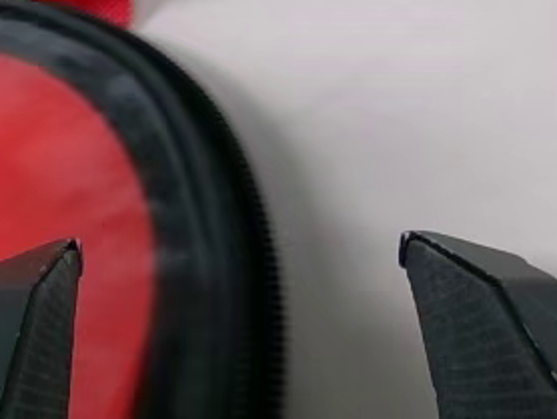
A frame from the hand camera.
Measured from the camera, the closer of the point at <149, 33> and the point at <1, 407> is the point at <1, 407>.
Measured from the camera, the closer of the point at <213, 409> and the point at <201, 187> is the point at <213, 409>.
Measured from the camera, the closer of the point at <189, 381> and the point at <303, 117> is the point at <189, 381>.
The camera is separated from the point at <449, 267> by 9.4 centimeters.
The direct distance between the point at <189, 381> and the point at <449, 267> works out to 3.8 centimeters.
